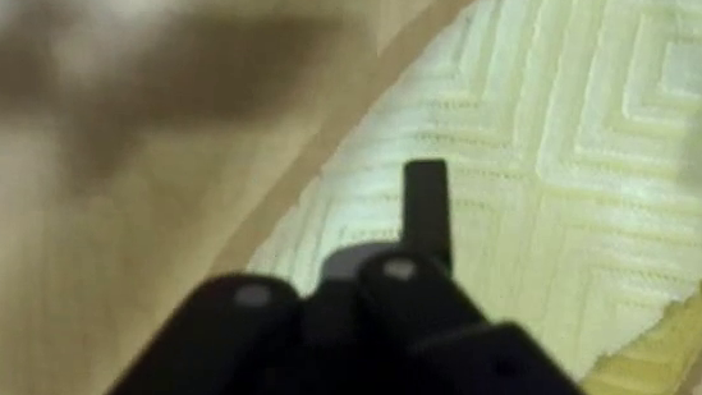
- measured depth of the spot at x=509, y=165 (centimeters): 27
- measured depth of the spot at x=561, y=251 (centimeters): 27
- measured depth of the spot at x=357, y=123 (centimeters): 33
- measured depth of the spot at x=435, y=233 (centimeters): 14
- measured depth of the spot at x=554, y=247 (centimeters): 27
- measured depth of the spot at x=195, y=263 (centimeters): 35
